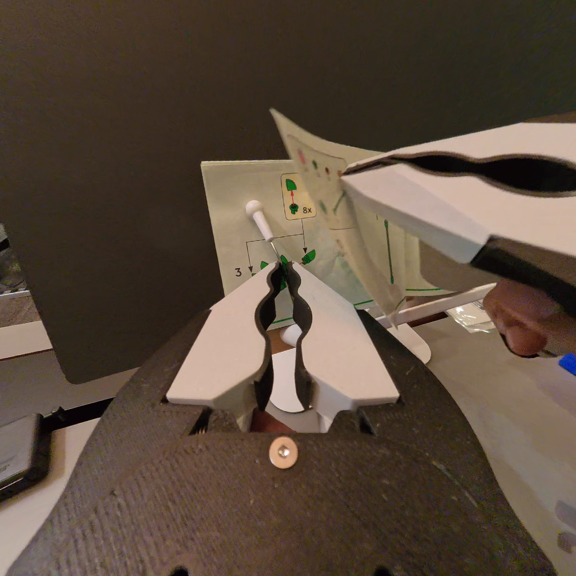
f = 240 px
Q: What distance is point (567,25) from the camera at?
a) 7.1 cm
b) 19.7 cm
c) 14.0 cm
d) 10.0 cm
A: b
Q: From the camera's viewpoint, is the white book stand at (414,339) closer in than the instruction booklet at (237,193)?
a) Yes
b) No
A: b
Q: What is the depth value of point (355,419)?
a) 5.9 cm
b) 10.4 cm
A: a
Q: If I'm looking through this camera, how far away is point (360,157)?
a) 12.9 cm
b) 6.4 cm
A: a
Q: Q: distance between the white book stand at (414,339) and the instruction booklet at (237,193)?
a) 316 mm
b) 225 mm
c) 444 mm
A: a
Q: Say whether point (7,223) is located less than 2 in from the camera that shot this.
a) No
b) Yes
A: a
